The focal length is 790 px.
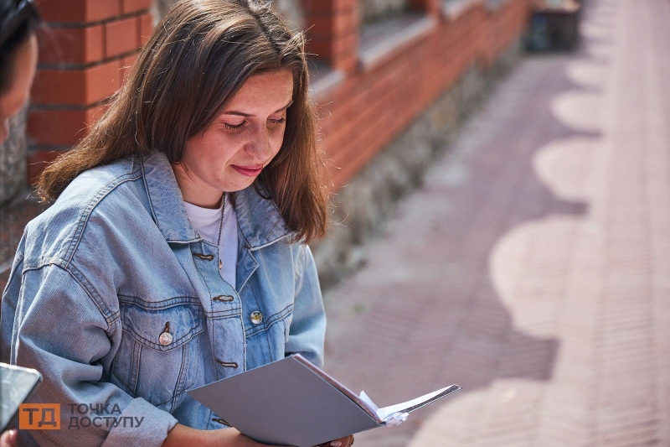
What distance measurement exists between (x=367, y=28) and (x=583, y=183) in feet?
8.58

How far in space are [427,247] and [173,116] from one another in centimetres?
455

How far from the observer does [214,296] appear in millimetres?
1866

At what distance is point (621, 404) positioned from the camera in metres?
4.00

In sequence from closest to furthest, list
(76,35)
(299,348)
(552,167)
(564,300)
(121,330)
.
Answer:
(121,330) → (299,348) → (76,35) → (564,300) → (552,167)

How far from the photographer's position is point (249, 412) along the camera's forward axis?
1.74 m

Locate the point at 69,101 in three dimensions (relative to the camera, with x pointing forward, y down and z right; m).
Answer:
(2.71, -0.42, -0.91)

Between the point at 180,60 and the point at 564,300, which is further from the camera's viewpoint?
the point at 564,300

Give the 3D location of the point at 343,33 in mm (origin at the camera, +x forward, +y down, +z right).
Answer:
(5605, -1345, 62)

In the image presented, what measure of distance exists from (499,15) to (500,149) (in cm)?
476

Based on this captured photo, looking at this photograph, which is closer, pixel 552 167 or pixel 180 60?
pixel 180 60

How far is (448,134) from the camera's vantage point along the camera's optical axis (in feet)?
30.7

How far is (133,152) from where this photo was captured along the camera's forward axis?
6.16 feet

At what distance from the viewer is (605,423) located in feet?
12.6

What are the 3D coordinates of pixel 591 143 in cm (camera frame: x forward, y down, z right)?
(930, -93, 302)

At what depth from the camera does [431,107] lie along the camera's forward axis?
28.1ft

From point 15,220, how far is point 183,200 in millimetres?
972

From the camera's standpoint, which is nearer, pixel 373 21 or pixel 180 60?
pixel 180 60

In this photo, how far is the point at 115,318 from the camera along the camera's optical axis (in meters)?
1.69

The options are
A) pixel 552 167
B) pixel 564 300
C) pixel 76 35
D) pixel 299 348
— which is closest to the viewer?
pixel 299 348

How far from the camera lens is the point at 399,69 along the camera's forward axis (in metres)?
7.03

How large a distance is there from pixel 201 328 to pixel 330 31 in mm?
3870

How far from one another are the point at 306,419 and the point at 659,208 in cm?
612
